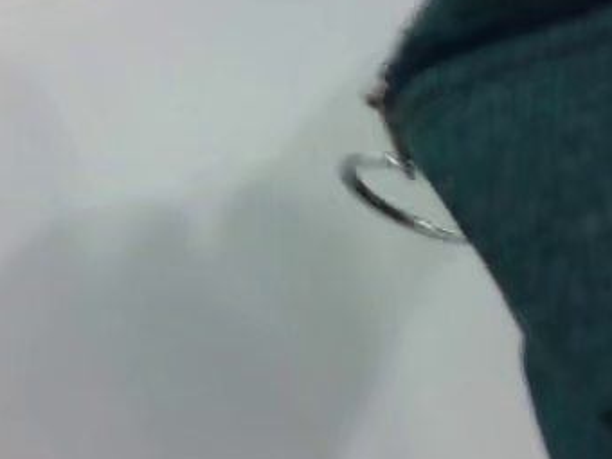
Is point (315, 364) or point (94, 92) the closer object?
point (315, 364)

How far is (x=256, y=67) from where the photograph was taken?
36.7 centimetres

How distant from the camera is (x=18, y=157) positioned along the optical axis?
0.372 metres

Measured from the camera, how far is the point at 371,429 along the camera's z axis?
0.942ft

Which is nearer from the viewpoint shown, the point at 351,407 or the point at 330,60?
the point at 351,407

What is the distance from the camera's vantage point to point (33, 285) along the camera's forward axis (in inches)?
13.43

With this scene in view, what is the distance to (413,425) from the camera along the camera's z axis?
285 mm

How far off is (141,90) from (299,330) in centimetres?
11.4

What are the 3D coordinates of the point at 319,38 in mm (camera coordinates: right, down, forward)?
(5, -64, 367)

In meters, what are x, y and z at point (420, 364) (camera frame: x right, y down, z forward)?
(0.031, 0.037, 0.294)

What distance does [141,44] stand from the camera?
1.268 feet

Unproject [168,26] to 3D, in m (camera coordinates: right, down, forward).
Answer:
(-0.049, -0.072, 0.388)

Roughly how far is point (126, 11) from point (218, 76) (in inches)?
2.07

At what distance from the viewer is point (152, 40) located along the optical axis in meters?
0.386

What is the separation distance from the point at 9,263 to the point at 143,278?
0.047 metres

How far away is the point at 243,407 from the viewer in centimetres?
30.0

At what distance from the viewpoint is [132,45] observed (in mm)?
388

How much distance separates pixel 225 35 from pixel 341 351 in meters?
0.132

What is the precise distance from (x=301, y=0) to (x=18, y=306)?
0.141 meters

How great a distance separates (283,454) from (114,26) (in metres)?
0.181
